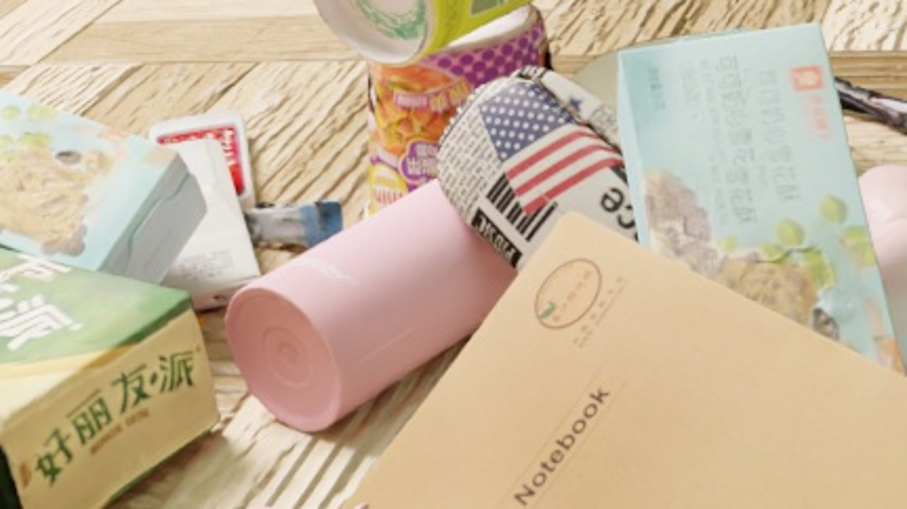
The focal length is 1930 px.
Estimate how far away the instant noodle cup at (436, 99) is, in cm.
93.4
